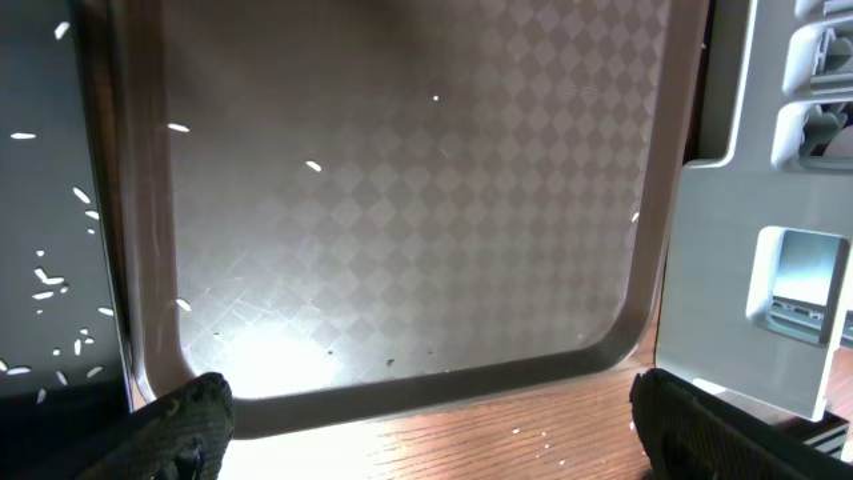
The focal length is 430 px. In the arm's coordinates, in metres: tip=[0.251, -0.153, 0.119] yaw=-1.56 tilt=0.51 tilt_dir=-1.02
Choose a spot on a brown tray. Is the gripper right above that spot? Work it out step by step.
Brown tray: pixel (428, 274)
Going straight down, the gripper lands at: (315, 262)
Offset right in the image ~ 0.060 m
Offset up in the image ~ -0.012 m
Image right, in the arm's axes = (cos(yaw), sin(yaw)) = (cos(-1.56), sin(-1.56)) = (0.011, -1.000)
Image up, in the arm's axes = (-sin(yaw), cos(yaw)) = (1.000, 0.011)
Move = offset right * image right + offset up * image up = 0.060 * (0.011, -1.000) + (-0.012) * (1.000, 0.011) = (-0.011, -0.060) m
New position = tip + move = (0.251, -0.153) + (-0.011, -0.060) = (0.240, -0.213) m
Length of the move = sqrt((-0.011)**2 + (-0.060)**2) = 0.061 m
Lined up (within 0.02 m)? 0.061 >= 0.02, so no
